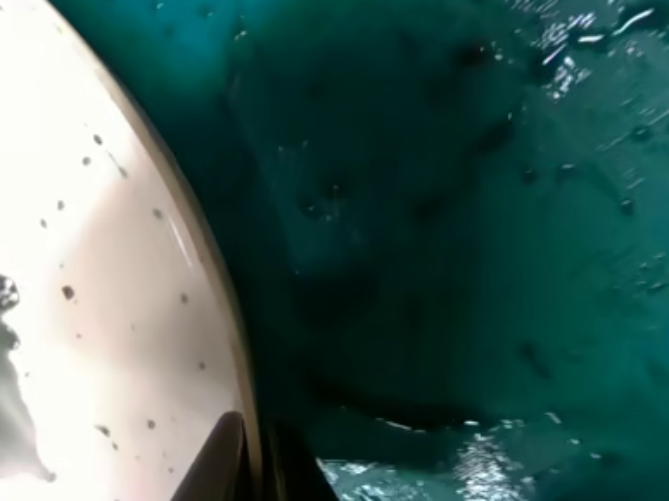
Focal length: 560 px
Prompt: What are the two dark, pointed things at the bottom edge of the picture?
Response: The gripper's finger tips

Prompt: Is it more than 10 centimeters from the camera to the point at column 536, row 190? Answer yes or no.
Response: No

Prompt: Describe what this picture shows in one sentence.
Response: A smooth, pale, curved object with dark specks and a tan rim sits on the left against a glossy, dark teal surface, with dark gripper tips at the bottom edge.

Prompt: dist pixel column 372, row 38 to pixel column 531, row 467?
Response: 6.9 centimeters

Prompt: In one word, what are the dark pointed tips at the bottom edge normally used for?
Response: Gripping

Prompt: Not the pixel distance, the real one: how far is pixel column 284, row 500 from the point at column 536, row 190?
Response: 5.3 centimeters

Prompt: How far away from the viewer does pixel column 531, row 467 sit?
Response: 9.2 centimeters

